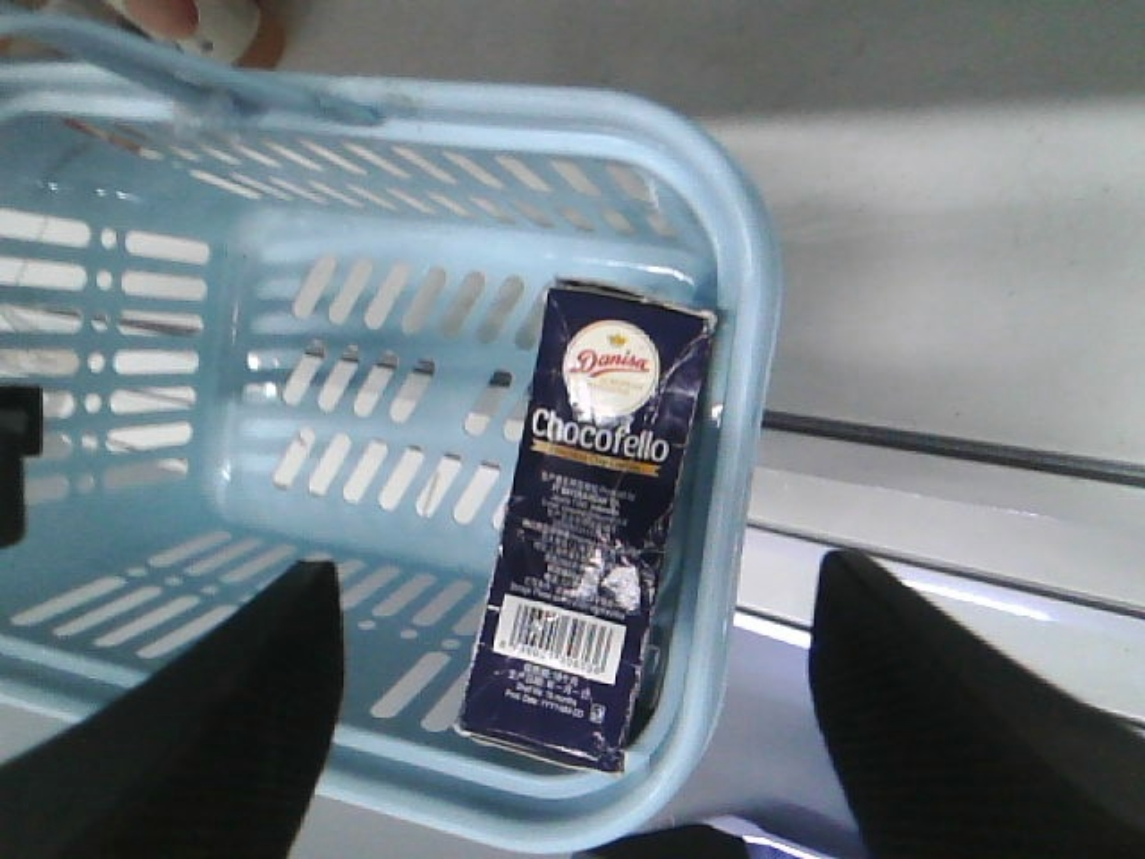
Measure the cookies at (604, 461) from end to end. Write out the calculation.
Actual span ≈ 11.3 cm
Edge pixels: (543, 757), (639, 298)
Span in the image = sqrt((639 - 543)^2 + (757 - 298)^2) = 469 px
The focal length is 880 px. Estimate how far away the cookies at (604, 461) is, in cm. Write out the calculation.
Distance from the camera = focal length * actual span / span in the image = 880 * 11.3 / 469 = 21.2 cm
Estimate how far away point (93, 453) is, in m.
0.354
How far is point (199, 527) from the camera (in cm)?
39.2
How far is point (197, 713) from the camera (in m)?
0.079
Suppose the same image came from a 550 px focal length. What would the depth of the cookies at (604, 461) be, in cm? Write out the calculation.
Distance from the camera = focal length * actual span / span in the image = 550 * 11.3 / 469 = 13.3 cm
